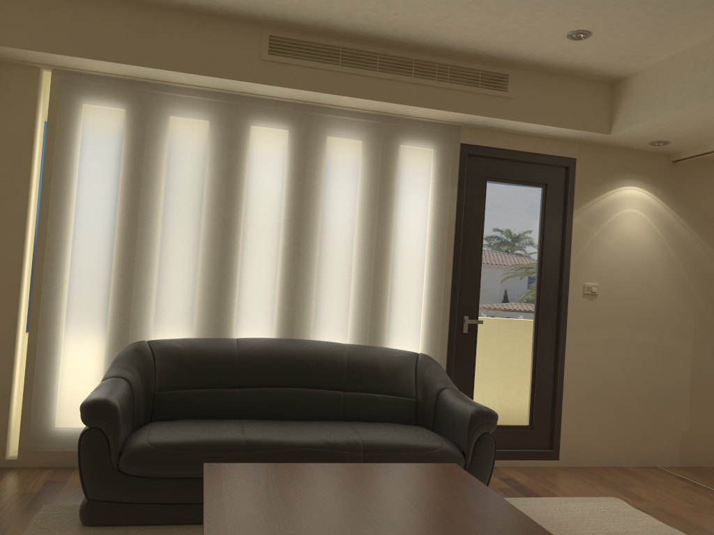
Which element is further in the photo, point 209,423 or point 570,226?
point 570,226

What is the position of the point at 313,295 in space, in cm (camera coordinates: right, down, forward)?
(-31, 20, 443)

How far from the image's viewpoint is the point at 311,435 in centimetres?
345

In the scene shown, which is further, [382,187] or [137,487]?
[382,187]

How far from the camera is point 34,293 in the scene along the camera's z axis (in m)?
4.01

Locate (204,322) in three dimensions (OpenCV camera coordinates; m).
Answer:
(-1.05, 0.38, 4.25)

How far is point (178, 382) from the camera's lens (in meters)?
3.79

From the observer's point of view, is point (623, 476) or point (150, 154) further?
point (623, 476)

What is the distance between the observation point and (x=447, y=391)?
13.4ft

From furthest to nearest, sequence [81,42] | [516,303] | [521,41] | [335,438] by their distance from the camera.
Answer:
[516,303] → [521,41] → [81,42] → [335,438]

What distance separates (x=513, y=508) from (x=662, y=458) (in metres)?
3.40

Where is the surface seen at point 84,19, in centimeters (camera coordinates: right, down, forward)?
(-169, -154, 383)

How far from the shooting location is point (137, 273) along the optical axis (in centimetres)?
415

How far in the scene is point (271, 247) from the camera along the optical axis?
4.37m

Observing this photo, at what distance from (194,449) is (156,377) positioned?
2.42 ft

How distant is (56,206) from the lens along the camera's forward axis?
4.03m

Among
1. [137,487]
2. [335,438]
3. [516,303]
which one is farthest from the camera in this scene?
[516,303]

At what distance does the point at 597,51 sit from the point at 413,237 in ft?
5.81

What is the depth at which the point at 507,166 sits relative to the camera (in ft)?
16.0

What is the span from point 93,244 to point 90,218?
0.56 ft

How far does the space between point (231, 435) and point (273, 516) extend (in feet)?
4.09

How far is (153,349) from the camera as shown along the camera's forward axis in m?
3.90

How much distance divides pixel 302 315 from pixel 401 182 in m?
1.23
